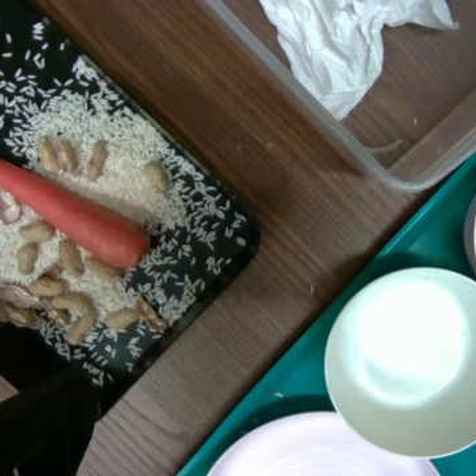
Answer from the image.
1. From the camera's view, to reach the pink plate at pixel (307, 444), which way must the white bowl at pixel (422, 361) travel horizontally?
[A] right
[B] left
[B]
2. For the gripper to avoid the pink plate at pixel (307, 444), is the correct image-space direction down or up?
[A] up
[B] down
[A]
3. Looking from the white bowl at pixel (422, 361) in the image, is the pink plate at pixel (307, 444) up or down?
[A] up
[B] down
[B]
